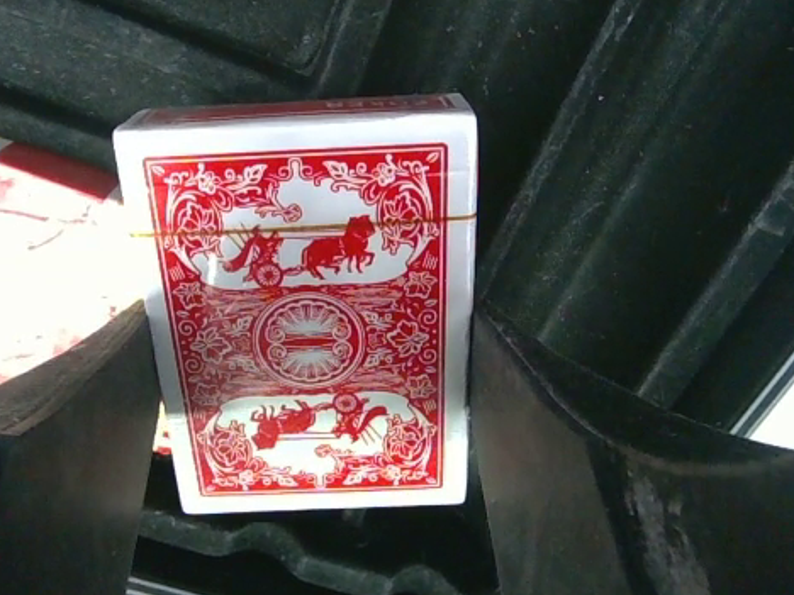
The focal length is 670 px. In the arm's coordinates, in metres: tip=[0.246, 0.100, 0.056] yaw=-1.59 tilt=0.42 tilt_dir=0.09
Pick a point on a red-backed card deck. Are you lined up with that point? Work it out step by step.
Red-backed card deck: at (304, 227)
Spot straight below the gripper: (320, 315)
Offset right in the picture ≈ -0.001 m
Offset up in the picture ≈ 0.030 m
Picture right, in the arm's axes = (cos(yaw), sin(yaw)) = (cos(-1.59), sin(-1.59)) = (-0.019, -1.000)
Picture up, in the arm's axes = (-sin(yaw), cos(yaw)) = (1.000, -0.019)
Move = offset right × picture right + offset up × picture up = -0.001 × (-0.019, -1.000) + 0.030 × (1.000, -0.019) = (0.030, 0.000) m
New position = tip + move = (0.246, 0.100) + (0.030, 0.000) = (0.276, 0.100) m
Distance to move = √(0.030² + 0.000²) = 0.030 m
Lined up (within 0.02 m)? 0.030 ≥ 0.02, so no
